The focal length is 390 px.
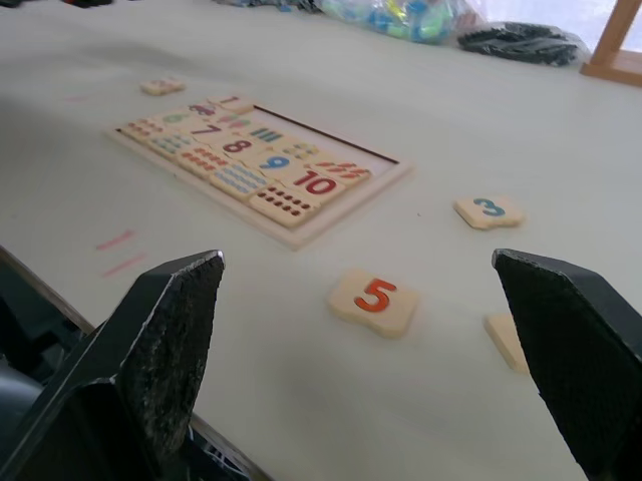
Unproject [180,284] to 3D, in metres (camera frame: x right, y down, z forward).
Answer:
(-0.027, 0.009, 0.075)

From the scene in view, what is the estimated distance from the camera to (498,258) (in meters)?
0.095

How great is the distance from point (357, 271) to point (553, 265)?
0.118 metres

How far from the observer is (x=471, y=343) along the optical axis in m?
0.167

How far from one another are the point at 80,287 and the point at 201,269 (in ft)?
0.404

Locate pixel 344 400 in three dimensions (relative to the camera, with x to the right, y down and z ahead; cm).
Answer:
(0.9, 5.9, 14.3)

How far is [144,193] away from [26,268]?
0.249ft

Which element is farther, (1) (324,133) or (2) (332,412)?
(1) (324,133)

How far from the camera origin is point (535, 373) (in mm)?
84

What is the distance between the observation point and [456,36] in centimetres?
59.7

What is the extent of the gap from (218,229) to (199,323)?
137mm

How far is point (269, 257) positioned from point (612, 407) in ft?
0.520

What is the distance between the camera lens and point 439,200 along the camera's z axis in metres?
0.255

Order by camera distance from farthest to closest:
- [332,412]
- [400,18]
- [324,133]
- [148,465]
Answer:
[400,18], [324,133], [332,412], [148,465]

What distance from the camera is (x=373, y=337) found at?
0.167m

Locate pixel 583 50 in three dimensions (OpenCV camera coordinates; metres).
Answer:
(0.396, -0.283, 0.584)

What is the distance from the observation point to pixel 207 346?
0.090 m

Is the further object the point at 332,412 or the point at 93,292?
the point at 93,292

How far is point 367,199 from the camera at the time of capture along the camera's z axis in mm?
248

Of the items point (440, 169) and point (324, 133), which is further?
point (324, 133)

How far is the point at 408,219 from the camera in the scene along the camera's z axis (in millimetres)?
235

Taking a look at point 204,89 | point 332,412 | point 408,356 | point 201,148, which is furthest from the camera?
point 204,89

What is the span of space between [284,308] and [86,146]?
0.210m
